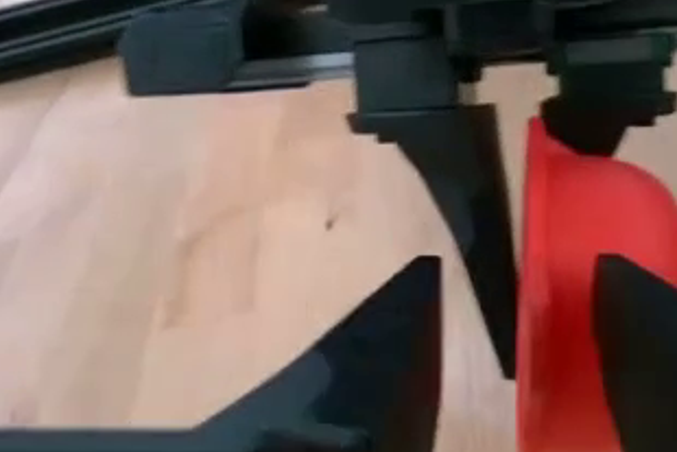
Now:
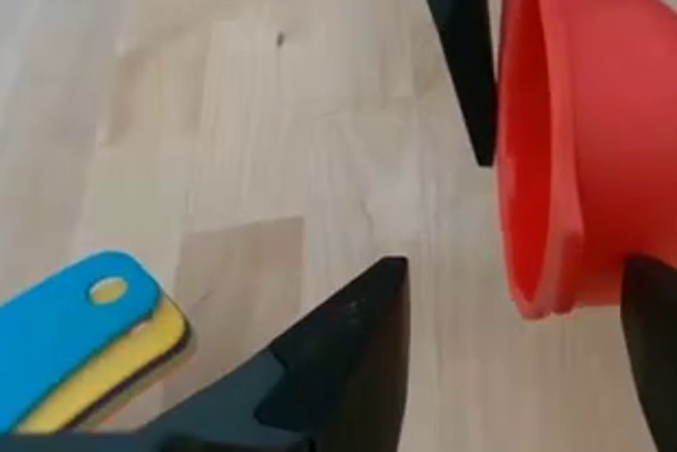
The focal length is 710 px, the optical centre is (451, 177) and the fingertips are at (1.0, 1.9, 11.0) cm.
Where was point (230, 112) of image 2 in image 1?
[281, 293]
